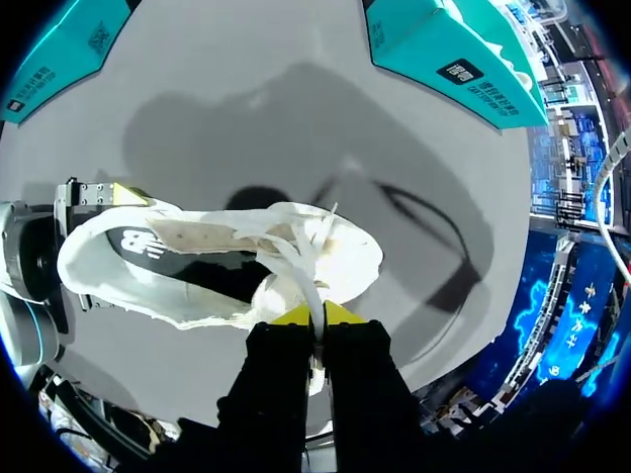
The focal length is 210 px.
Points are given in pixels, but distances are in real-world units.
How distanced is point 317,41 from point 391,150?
0.575 ft

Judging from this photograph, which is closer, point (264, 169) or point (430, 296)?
point (264, 169)

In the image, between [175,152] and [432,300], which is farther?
[432,300]

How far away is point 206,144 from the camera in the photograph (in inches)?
7.27

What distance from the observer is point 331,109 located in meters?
0.212

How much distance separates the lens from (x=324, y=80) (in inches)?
7.97

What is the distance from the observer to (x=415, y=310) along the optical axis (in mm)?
299

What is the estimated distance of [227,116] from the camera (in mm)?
184

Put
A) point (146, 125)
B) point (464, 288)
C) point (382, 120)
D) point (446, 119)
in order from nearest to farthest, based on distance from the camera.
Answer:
point (146, 125)
point (382, 120)
point (446, 119)
point (464, 288)

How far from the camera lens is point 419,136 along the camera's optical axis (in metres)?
0.249

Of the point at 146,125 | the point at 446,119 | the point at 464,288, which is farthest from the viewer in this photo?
the point at 464,288

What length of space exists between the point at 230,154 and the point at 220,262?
10.8 centimetres

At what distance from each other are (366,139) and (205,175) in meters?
0.183

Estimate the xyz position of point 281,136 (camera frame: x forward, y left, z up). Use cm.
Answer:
(20.4, 3.6, 10.3)

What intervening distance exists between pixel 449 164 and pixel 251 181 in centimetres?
28.6

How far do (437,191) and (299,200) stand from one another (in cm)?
20.2

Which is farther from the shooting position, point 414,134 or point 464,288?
point 464,288

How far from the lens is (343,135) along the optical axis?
221 mm

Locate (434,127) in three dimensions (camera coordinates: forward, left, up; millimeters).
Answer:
(254, -177, 159)

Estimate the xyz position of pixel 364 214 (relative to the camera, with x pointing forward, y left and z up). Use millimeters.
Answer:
(245, -57, 25)

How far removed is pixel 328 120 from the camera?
0.214 m

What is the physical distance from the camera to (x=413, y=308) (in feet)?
0.973

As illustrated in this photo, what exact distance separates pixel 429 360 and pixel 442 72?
51.1 centimetres
